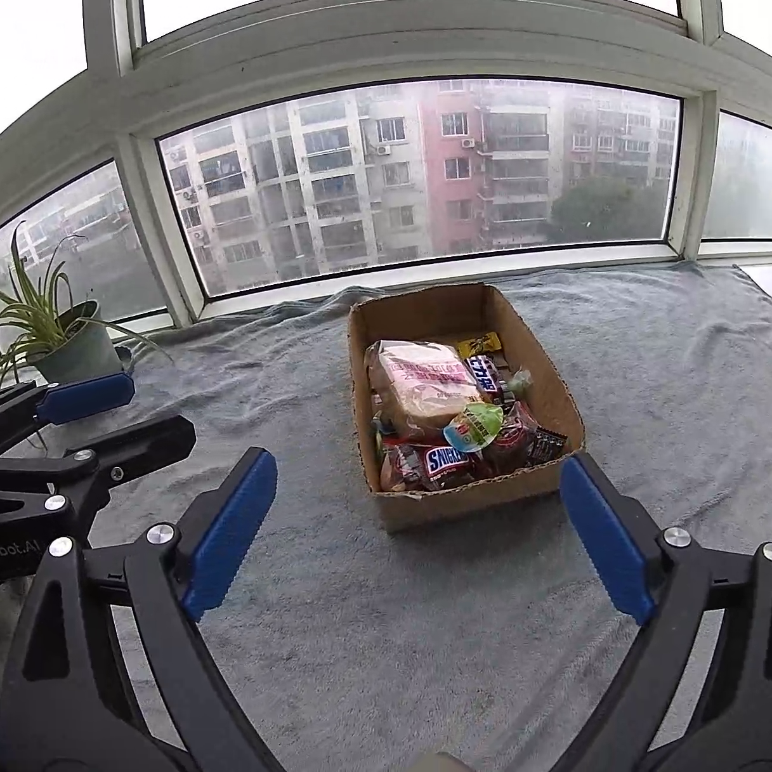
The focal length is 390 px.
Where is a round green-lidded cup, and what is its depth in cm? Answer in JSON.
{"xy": [473, 426], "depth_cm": 29.5}
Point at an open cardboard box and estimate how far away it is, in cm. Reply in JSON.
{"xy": [546, 359], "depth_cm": 33.3}
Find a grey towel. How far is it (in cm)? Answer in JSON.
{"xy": [730, 423], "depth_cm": 30.8}
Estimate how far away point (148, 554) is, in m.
0.061
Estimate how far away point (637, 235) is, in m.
0.601
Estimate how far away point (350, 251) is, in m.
0.568
